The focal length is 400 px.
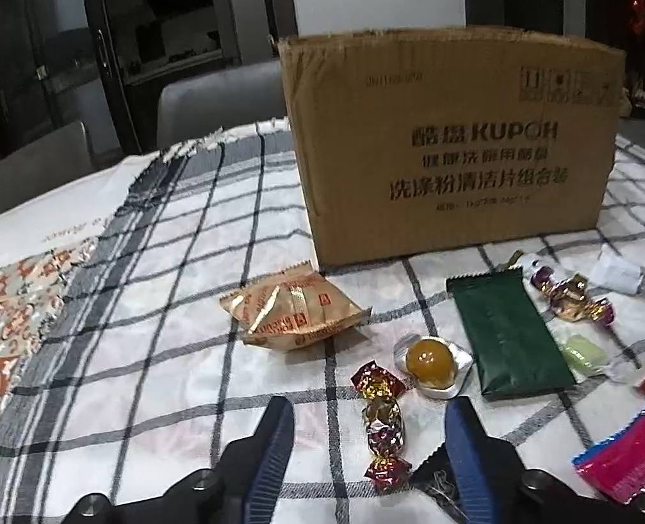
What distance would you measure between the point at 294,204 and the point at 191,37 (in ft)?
11.79

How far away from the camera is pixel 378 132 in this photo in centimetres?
21.9

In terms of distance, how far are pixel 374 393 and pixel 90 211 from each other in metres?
0.51

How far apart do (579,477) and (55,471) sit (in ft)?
0.94

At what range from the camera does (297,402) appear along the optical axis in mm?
195

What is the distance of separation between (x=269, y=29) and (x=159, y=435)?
143.8 cm

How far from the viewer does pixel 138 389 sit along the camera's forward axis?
8.58 inches

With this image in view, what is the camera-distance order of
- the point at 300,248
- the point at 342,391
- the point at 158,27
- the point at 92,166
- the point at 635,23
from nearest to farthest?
the point at 342,391 → the point at 300,248 → the point at 92,166 → the point at 635,23 → the point at 158,27

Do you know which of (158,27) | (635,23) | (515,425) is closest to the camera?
(515,425)

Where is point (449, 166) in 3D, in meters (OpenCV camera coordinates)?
(0.078, -0.062, 0.234)

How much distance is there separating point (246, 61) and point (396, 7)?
2.043 feet

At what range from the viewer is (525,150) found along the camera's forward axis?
0.749 ft

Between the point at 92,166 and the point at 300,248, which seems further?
the point at 92,166

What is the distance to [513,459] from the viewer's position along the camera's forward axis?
0.08 m

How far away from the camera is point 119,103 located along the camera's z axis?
1.38 m

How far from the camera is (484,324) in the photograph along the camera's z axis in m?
0.20

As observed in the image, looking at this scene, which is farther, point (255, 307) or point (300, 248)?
point (300, 248)

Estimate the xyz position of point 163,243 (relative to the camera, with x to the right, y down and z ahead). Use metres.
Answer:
(-0.156, -0.021, 0.365)

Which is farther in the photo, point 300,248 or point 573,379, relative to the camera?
point 300,248

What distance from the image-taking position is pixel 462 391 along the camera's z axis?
18.1cm

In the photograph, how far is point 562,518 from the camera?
0.174 ft

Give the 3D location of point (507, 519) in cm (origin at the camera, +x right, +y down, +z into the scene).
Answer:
(3.6, 5.1, 5.9)

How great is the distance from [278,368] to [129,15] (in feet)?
13.18
